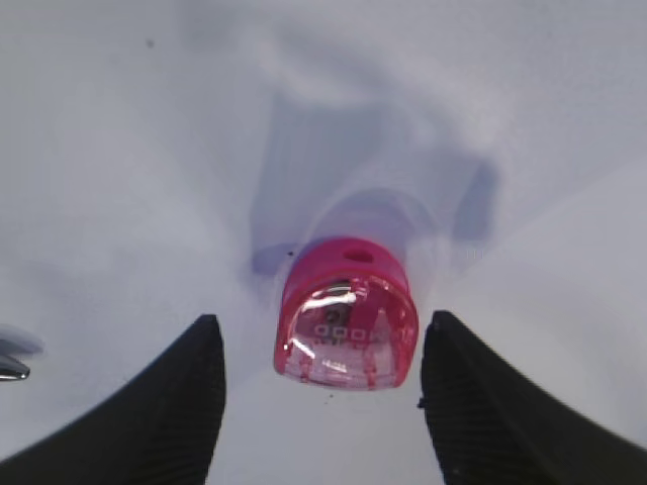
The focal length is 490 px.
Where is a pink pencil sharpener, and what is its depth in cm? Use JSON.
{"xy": [347, 335], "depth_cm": 12.9}
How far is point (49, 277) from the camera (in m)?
0.140
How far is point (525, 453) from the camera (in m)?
0.066
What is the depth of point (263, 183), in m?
0.129
